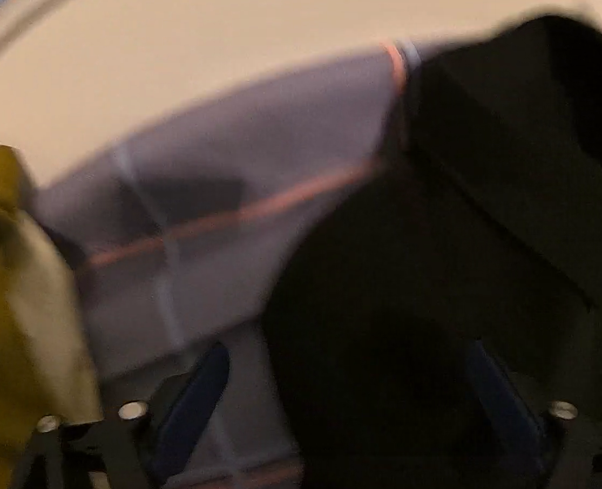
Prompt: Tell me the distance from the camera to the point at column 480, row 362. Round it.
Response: 9 centimeters

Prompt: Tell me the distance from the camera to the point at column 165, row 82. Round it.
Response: 15 centimeters

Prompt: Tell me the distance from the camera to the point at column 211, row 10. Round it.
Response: 13 centimeters

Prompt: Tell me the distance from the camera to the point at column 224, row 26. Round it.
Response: 14 centimeters

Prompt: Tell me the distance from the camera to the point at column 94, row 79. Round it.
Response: 13 centimeters

